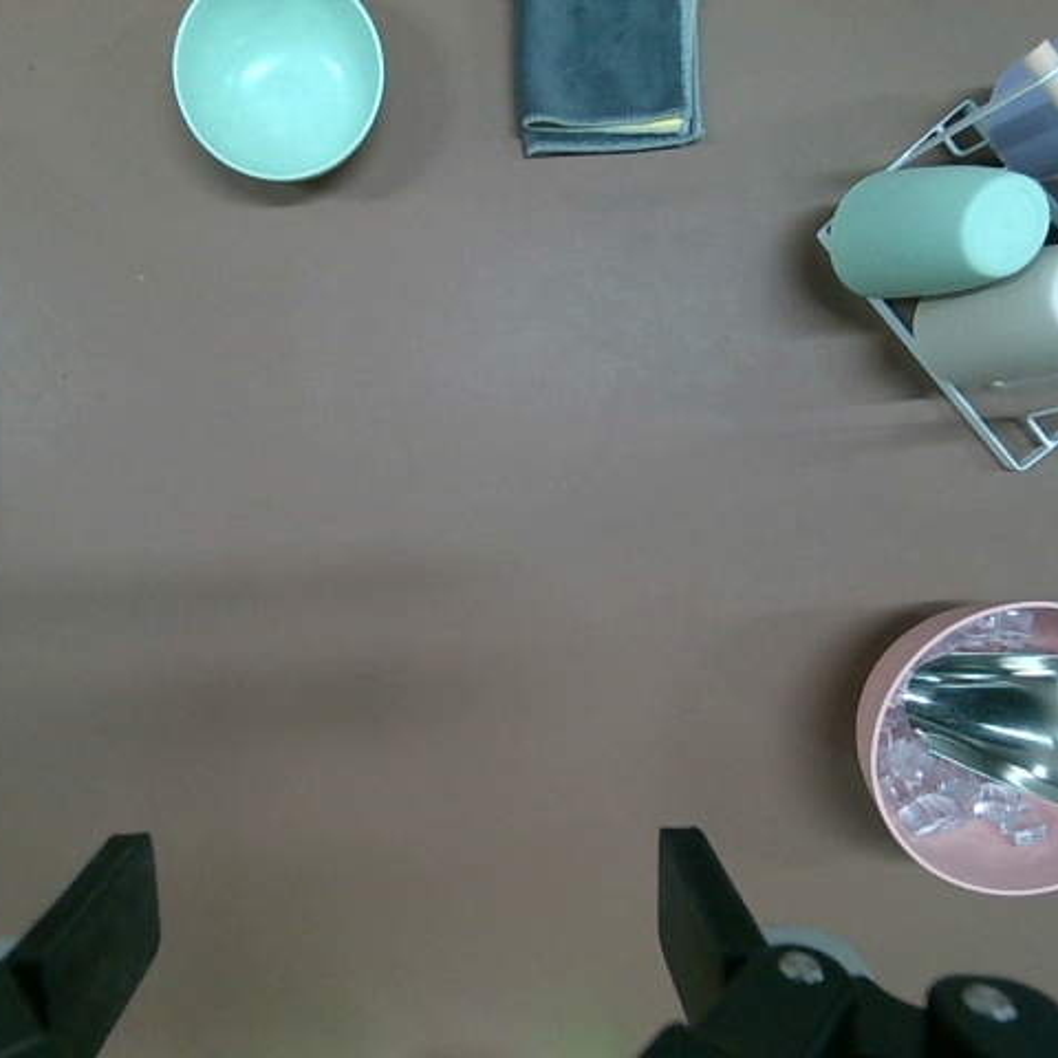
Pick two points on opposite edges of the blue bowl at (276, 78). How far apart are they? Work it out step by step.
Real size ≈ 13.5 cm
Opposite edges: (175, 90), (382, 90)
Size in pixels = 382 - 175 = 207 px
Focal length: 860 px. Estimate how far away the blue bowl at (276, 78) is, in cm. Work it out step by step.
Depth = focal length × real size / size in pixels = 860 × 13.5 / 207 = 56.1 cm
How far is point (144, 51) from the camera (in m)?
0.590
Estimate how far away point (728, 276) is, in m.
0.601
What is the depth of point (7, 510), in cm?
63.0
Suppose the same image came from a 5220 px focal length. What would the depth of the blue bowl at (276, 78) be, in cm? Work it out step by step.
Depth = focal length × real size / size in pixels = 5220 × 13.5 / 207 = 340.4 cm
